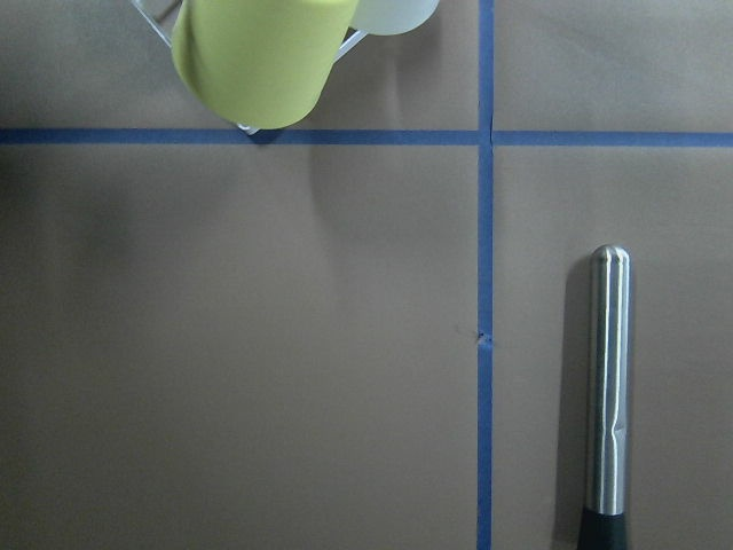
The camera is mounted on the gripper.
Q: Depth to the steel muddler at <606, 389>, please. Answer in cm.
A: Roughly 34.8 centimetres.
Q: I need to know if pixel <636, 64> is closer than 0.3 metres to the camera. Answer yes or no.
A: no
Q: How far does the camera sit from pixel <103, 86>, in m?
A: Maybe 0.341 metres.
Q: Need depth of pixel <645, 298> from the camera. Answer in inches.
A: Maybe 14.2 inches.
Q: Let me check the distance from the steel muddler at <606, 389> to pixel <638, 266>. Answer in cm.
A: I'd say 8.6 centimetres.
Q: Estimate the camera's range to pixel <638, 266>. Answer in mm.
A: I'd estimate 360 millimetres.
